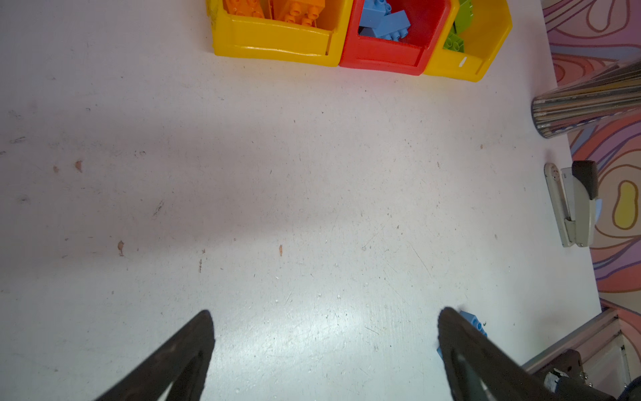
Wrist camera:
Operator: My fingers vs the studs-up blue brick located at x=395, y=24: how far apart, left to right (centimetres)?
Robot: Best guess: 8.7 centimetres to the right.
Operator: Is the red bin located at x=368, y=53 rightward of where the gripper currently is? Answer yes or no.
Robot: Yes
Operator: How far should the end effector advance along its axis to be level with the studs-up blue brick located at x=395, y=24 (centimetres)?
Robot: Roughly 26.2 centimetres ahead of the tips.
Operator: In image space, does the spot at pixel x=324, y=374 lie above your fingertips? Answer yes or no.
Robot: No.
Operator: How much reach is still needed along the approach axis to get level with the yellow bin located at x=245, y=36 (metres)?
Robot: 0.167 metres forward.
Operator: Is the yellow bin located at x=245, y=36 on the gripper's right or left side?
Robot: Pretty sure it's left.
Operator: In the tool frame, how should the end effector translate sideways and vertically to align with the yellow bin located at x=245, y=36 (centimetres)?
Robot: It's 6.5 centimetres to the left and 11.6 centimetres up in the gripper's frame.
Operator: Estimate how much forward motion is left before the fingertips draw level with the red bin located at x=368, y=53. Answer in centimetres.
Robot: Something like 21.8 centimetres.
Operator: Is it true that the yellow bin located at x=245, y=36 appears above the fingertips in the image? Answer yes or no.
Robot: Yes.
